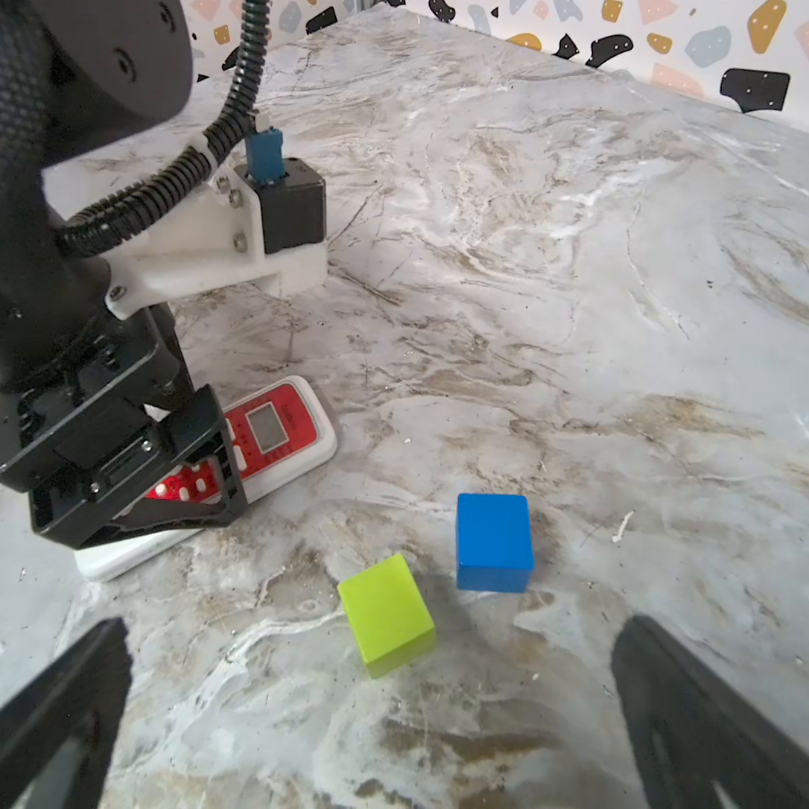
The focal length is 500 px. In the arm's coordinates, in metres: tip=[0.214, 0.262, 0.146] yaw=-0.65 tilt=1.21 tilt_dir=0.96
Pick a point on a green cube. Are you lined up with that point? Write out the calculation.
Green cube: at (383, 602)
Going straight down, the gripper lands at: (402, 749)
Error right in the image ≈ -0.004 m
Error up in the image ≈ 0.041 m
Image right, in the arm's axes = (cos(yaw), sin(yaw)) = (cos(-0.65), sin(-0.65)) = (0.796, -0.605)
Image up, in the arm's axes = (-sin(yaw), cos(yaw)) = (0.605, 0.796)
Move = error right · image right + error up · image up = -0.004 · (0.796, -0.605) + 0.041 · (0.605, 0.796) = (0.022, 0.035) m
Target = tip + move = (0.214, 0.262) + (0.022, 0.035) = (0.236, 0.297) m
Distance to move = √(0.022² + 0.035²) = 0.041 m
Lined up (within 0.02 m)? 0.041 ≥ 0.02, so no
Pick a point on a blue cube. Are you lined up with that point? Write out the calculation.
Blue cube: at (492, 543)
Going straight down, the gripper lands at: (402, 749)
Error right in the image ≈ 0.042 m
Error up in the image ≈ 0.061 m
Image right, in the arm's axes = (cos(yaw), sin(yaw)) = (cos(-0.65), sin(-0.65)) = (0.796, -0.605)
Image up, in the arm's axes = (-sin(yaw), cos(yaw)) = (0.605, 0.796)
Move = error right · image right + error up · image up = 0.042 · (0.796, -0.605) + 0.061 · (0.605, 0.796) = (0.070, 0.023) m
Target = tip + move = (0.214, 0.262) + (0.070, 0.023) = (0.284, 0.285) m
Distance to move = √(0.070² + 0.023²) = 0.074 m
Lined up (within 0.02 m)? 0.074 ≥ 0.02, so no
